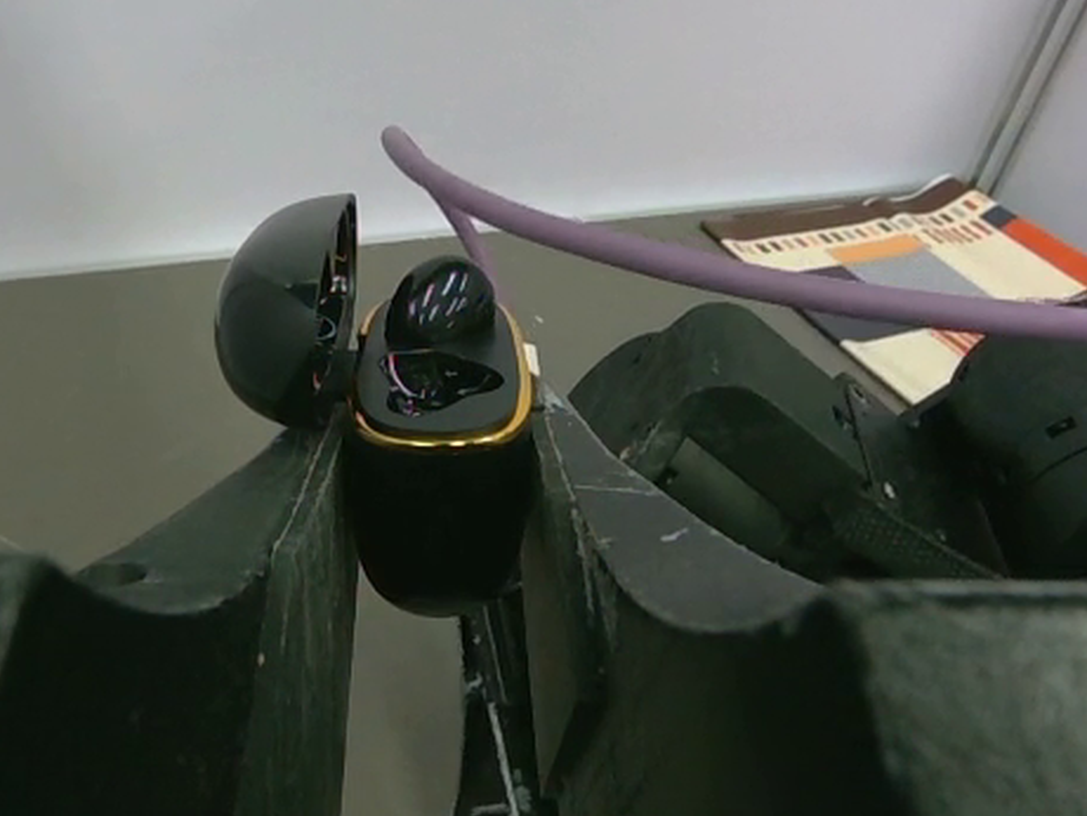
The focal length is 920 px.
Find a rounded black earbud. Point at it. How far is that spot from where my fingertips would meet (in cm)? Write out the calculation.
Where the fingertips would meet: pixel (440, 401), depth ≈ 14.9 cm
Rounded black earbud: pixel (446, 298), depth ≈ 13.2 cm
Ahead = object depth - fingertip depth = 13.2 - 14.9 = -1.7 cm
Right of the fingertips ≈ 0.1 cm
Down from the fingertips ≈ -1.7 cm
Distance = √(ahead² + right² + down²) = √((-1.7)² + 0.1² + (-1.7)²) = 2.4 cm
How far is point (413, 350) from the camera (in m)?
0.126
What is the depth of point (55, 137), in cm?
62.7
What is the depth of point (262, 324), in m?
0.106
